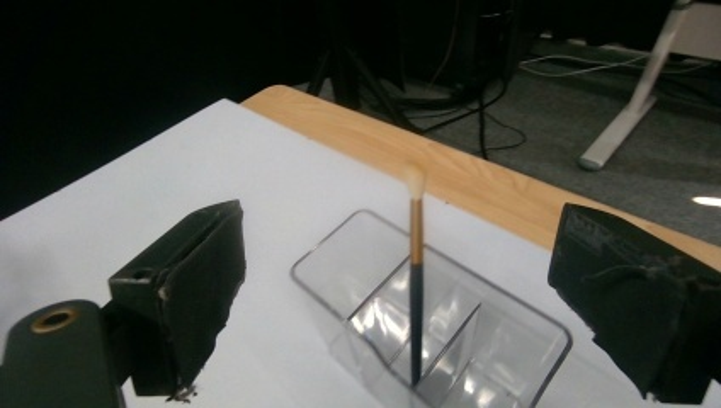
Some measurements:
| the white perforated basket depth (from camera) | White perforated basket not visible |
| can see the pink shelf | No |
| brush (x, y) | (415, 272) |
| lens-to-spot at (699, 339) distance | 6 cm |
